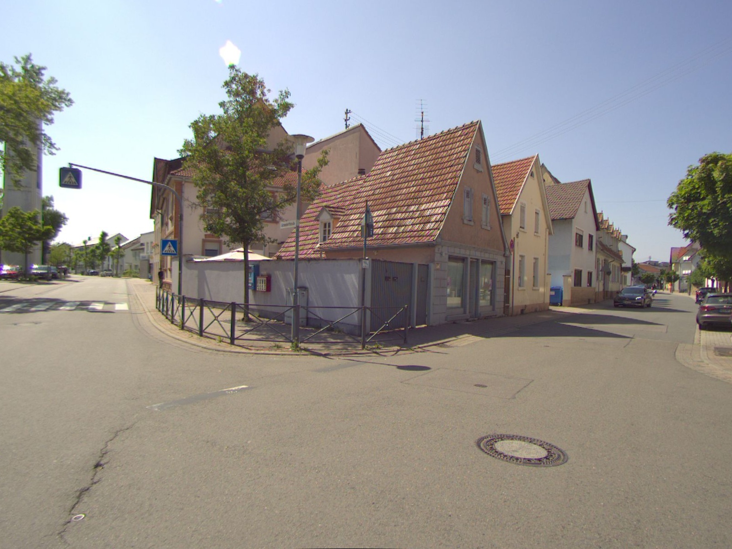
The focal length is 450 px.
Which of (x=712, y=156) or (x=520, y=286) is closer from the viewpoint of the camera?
(x=712, y=156)

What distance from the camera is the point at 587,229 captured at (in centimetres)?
3674

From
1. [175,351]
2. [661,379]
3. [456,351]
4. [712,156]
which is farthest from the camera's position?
[712,156]

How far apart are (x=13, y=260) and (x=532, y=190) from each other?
74.9 metres

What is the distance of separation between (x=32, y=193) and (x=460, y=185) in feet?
245

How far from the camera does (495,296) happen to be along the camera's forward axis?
66.6 ft

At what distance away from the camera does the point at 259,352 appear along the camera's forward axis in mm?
9410

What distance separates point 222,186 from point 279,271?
3.17m

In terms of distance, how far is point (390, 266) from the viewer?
1343 centimetres

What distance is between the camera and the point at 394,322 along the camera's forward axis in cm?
1359

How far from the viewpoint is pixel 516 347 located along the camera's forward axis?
10830 mm

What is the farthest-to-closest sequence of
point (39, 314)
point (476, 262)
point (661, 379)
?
point (476, 262), point (39, 314), point (661, 379)

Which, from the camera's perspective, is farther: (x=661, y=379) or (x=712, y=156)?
(x=712, y=156)

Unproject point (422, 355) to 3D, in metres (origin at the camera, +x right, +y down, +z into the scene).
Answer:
(1.15, 1.60, 9.21)

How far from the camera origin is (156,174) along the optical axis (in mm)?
46182

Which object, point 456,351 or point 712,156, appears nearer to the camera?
point 456,351

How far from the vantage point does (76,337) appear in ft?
34.0

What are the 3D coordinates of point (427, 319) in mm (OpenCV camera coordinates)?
(2086, 1445, 15217)

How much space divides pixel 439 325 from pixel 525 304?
10.8 m

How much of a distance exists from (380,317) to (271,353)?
4.47 metres

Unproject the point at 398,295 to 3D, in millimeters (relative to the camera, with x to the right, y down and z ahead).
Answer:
(978, 612, 13768)

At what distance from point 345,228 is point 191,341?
33.6 feet

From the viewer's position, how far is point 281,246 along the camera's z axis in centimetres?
2464
